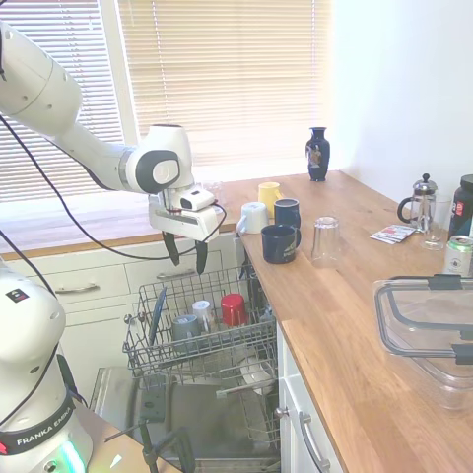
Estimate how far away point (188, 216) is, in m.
0.877
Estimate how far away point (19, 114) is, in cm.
56.2
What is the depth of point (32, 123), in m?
0.582
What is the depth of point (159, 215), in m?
0.935
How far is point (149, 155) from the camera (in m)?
0.749
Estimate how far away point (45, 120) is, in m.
0.576
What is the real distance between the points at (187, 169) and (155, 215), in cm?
16.2
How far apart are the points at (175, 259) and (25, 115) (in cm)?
50.0
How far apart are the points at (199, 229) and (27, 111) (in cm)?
40.4
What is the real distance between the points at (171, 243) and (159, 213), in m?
0.084
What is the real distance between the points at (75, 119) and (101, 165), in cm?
17.9
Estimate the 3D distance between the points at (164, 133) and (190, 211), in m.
0.172
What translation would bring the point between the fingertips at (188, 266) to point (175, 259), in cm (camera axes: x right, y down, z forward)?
-3.5, -1.7, 1.4
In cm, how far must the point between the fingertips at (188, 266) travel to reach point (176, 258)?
4.1
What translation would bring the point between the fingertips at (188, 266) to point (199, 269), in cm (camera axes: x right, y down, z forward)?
3.3, 0.4, -3.9
